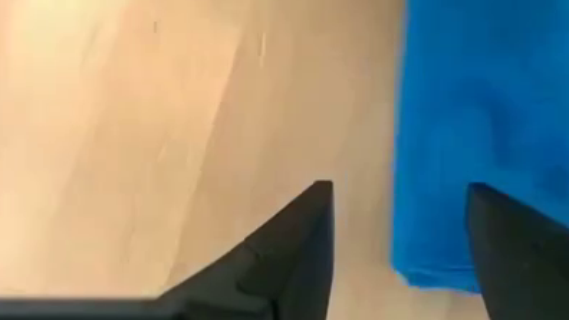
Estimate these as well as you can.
depth check: point column 473, row 46 beyond point column 107, row 210? Write 1 for yes and 0 for no. 0
depth check: point column 351, row 161 beyond point column 487, row 271? Write 1 for yes and 0 for no. 1
depth check: point column 140, row 177 beyond point column 451, row 203? Write 1 for yes and 0 for no. 1
